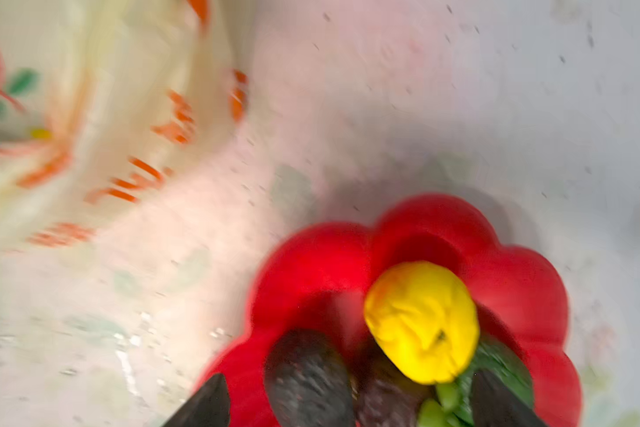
lateral delta fingertips to the bag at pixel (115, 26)
[centimetres] Answer in a sentence.
Answer: Measured sideways from the fingers, the position of the bag is 8.2 cm left.
Report the distance the dark brown fruit at pixel (305, 371) lies ahead of the fingertips along the gripper's heading. [centimetres] Answer in a sentence.
Answer: The approach-axis offset between the TCP and the dark brown fruit at pixel (305, 371) is 5.0 cm.
How far is the dark brown fruit at pixel (305, 371) laterally from where the fingertips are in centimetres? Answer in a sentence.
Answer: The arm's lateral step to align the jaws with the dark brown fruit at pixel (305, 371) is 2.1 cm left.
In the direction the gripper is pointing, how far off is the bag in centimetres? Answer in a sentence.
Answer: The forward distance from the fingertips along the approach axis to the bag is 6.5 cm.
Where is the bag vertically relative to where my hand is pointing, in the wrist camera image in centimetres? Answer in a sentence.
Answer: The gripper's vertical error to the bag, expressed in its own frame, is 9.7 cm up.
